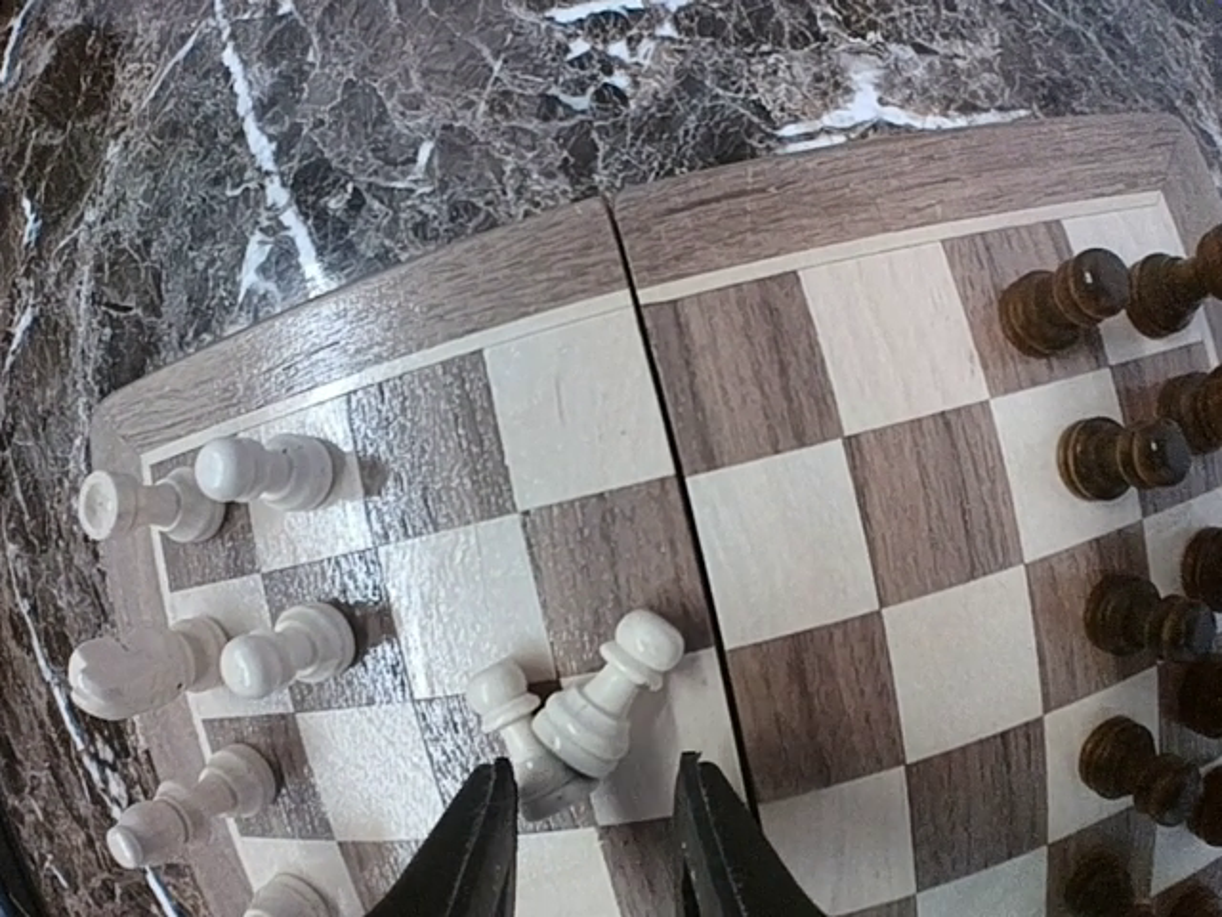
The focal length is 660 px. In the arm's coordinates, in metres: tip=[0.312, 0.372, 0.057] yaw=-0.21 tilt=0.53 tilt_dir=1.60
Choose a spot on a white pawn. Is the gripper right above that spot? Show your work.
White pawn: at (583, 721)
Where the gripper would land: (598, 784)
Offset right in the image ≈ -0.002 m
Offset up in the image ≈ 0.011 m
Image right, in the arm's axes = (cos(yaw), sin(yaw)) = (cos(-0.21), sin(-0.21)) = (0.978, -0.208)
Image up, in the arm's axes = (-sin(yaw), cos(yaw)) = (0.208, 0.978)
Move = offset right × image right + offset up × image up = -0.002 × (0.978, -0.208) + 0.011 × (0.208, 0.978) = (0.000, 0.011) m
New position = tip + move = (0.312, 0.372) + (0.000, 0.011) = (0.312, 0.383) m
Length of the move = √(0.000² + 0.011²) = 0.011 m
Lined up (within 0.02 m)? 0.011 < 0.02, so yes
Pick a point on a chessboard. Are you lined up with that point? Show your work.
Chessboard: at (728, 400)
Where the gripper would land: (598, 784)
Offset right in the image ≈ 0.021 m
Offset up in the image ≈ 0.063 m
Image right, in the arm's axes = (cos(yaw), sin(yaw)) = (cos(-0.21), sin(-0.21)) = (0.978, -0.208)
Image up, in the arm's axes = (-sin(yaw), cos(yaw)) = (0.208, 0.978)
Move = offset right × image right + offset up × image up = 0.021 × (0.978, -0.208) + 0.063 × (0.208, 0.978) = (0.034, 0.057) m
New position = tip + move = (0.312, 0.372) + (0.034, 0.057) = (0.346, 0.429) m
Length of the move = √(0.034² + 0.057²) = 0.066 m
Lined up (within 0.02 m)? 0.066 ≥ 0.02, so no
